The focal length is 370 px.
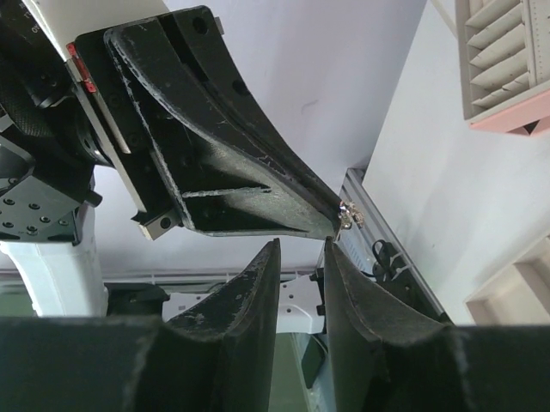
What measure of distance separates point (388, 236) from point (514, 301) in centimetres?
25.0

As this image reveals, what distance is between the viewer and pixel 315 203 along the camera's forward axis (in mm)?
148

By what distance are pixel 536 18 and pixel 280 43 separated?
1.275ft

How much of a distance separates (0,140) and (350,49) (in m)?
0.517

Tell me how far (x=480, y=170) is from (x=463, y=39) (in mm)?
152

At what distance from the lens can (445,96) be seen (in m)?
0.469

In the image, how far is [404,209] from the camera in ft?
1.817

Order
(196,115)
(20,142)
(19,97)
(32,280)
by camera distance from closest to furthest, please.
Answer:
(196,115)
(19,97)
(20,142)
(32,280)

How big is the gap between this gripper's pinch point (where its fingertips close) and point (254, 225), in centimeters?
3.2

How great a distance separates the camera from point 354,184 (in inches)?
28.27

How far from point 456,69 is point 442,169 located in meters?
0.127

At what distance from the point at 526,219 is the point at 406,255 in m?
0.210

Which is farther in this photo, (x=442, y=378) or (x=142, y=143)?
(x=142, y=143)

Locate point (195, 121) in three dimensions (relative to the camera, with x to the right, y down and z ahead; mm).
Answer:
(-32, -34, 152)

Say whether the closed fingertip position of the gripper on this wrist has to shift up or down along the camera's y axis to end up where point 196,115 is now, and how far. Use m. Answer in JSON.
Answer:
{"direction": "up", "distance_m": 0.054}

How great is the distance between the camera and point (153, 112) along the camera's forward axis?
0.545 feet

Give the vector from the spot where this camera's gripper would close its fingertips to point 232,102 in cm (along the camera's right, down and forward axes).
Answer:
(-2.9, -6.2, 1.4)

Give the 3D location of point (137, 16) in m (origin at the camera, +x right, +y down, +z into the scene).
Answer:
(-0.056, -0.077, 0.155)

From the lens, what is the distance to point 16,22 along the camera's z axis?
19.3 cm

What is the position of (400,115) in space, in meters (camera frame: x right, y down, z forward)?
(0.199, -0.144, 0.573)

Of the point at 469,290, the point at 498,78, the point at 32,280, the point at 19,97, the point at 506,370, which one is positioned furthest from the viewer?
the point at 469,290

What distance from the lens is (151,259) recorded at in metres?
0.800

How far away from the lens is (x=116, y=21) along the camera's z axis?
0.499 ft

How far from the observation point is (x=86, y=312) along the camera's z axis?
1.237 ft

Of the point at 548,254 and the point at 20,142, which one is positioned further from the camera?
the point at 548,254

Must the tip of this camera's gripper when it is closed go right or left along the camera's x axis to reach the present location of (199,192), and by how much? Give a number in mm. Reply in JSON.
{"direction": "left", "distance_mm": 46}

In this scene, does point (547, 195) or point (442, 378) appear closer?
point (442, 378)
